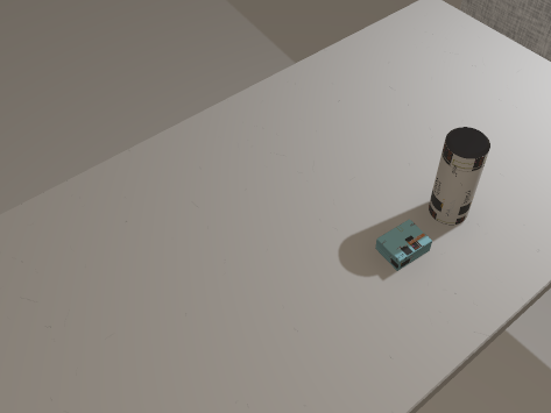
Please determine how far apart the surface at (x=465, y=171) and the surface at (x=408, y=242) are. 0.113 metres.
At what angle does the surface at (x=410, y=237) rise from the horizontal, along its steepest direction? 0°.
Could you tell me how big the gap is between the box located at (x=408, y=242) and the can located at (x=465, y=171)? 0.039 metres.
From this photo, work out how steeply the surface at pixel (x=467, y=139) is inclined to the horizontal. 0°.
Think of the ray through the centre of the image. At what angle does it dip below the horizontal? 50°.
